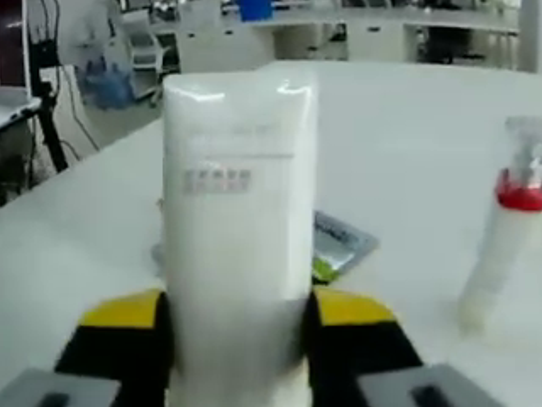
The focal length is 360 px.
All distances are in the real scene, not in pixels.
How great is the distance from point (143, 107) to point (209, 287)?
3.507m

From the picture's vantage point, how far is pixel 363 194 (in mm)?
435

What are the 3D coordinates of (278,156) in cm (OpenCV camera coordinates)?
(0.2, -1.5, 11.5)

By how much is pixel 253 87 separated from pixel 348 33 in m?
2.381

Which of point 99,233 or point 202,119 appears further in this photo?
point 99,233

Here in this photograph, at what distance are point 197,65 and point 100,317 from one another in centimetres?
306.7

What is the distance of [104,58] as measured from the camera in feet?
11.327

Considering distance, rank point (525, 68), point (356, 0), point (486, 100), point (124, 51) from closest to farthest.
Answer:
point (486, 100) → point (525, 68) → point (124, 51) → point (356, 0)

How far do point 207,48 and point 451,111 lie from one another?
8.285 ft

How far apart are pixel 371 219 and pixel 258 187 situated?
0.304 meters

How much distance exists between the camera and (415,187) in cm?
43.1

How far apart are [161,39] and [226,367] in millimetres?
3557

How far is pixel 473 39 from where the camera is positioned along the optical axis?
2684 millimetres

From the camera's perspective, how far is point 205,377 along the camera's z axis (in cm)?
10.6

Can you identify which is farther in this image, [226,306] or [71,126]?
[71,126]

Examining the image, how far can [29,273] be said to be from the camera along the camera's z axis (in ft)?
1.131

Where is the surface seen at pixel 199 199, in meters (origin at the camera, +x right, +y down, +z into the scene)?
(-0.022, -0.001, 0.108)

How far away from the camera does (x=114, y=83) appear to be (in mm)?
3181

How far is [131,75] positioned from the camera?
325.4 cm

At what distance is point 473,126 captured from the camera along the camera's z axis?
0.558 meters

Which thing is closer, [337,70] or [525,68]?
[337,70]

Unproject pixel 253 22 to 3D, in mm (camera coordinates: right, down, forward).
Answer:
(-126, -1414, 2536)

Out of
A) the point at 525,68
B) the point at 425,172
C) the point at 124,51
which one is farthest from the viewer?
the point at 124,51
